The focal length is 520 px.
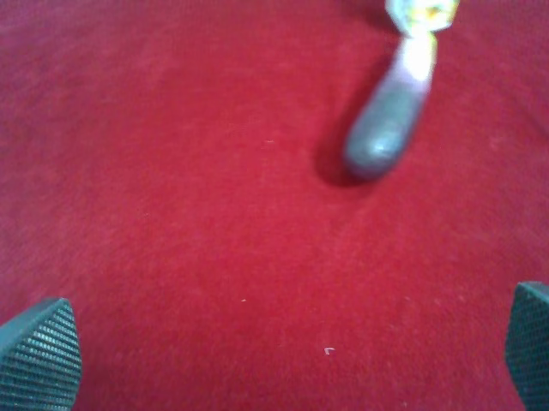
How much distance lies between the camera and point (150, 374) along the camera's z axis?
33.9 cm

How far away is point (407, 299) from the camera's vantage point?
0.36 metres

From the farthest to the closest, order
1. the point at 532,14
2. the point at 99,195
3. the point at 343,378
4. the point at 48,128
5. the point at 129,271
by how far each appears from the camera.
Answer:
the point at 532,14
the point at 48,128
the point at 99,195
the point at 129,271
the point at 343,378

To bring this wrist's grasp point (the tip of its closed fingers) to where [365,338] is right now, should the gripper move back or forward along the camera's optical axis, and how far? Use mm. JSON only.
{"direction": "forward", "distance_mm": 231}

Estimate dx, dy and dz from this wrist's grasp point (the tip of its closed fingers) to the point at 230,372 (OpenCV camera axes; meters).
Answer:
(-0.034, 0.080, 0.220)

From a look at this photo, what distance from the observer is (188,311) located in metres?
0.36

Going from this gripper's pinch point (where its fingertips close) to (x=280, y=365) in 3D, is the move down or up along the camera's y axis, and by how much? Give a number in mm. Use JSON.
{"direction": "down", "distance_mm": 76}

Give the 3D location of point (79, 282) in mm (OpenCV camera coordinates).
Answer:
(-138, 53, 367)

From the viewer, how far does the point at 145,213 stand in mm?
392

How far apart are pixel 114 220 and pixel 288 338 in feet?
0.51

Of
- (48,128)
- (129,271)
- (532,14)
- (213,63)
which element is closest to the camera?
(129,271)

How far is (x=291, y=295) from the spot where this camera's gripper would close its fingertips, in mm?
246

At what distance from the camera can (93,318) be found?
355 millimetres

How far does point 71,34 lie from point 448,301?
1.276 ft

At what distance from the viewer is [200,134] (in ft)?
1.40

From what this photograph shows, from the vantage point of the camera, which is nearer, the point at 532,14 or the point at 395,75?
the point at 395,75

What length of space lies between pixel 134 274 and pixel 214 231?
0.06 meters

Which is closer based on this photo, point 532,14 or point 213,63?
point 213,63

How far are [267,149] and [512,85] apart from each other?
0.22 meters

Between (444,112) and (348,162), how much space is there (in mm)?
115

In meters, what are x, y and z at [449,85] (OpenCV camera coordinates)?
(0.147, -0.104, 0.452)

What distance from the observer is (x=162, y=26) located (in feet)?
1.57

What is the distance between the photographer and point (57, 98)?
44.0cm

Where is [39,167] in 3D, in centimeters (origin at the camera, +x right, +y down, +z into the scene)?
(-18.5, -3.0, 40.9)

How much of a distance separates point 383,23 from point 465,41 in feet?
0.25

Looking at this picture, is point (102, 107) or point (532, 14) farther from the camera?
point (532, 14)

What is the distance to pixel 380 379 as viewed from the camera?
339mm
